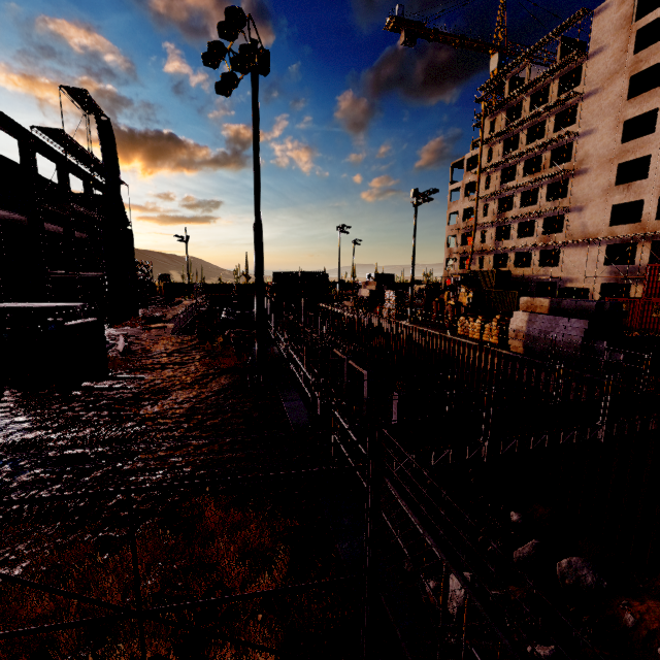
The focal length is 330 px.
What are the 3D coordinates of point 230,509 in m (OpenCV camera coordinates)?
(-1.63, 2.94, 5.40)

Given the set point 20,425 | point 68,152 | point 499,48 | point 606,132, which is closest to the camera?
point 20,425

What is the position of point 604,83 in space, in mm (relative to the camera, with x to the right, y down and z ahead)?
(28758, -25844, 34531)

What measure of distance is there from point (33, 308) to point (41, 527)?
1153 centimetres

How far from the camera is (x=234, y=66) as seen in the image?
10188 millimetres

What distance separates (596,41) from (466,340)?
130ft

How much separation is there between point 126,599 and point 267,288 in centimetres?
4991

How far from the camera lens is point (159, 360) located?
15.7 m

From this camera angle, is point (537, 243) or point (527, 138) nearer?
point (537, 243)

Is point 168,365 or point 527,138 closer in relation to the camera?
point 168,365

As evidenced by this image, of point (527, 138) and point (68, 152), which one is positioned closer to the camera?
point (68, 152)

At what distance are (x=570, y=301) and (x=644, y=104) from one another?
31354mm

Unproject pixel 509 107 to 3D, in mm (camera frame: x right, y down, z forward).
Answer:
(25272, -31210, 46344)

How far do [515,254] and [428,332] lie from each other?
30179mm

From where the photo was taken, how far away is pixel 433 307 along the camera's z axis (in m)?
30.1

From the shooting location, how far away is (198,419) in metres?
9.27

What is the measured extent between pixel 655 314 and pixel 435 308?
15520mm

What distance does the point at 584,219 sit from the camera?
1457 inches

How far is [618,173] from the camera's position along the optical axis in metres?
33.8

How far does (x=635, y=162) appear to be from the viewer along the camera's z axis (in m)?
34.6

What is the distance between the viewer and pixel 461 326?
909 inches

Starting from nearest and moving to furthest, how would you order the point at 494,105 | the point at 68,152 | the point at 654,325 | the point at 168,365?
the point at 168,365 < the point at 68,152 < the point at 654,325 < the point at 494,105

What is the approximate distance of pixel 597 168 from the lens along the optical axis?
35469 mm
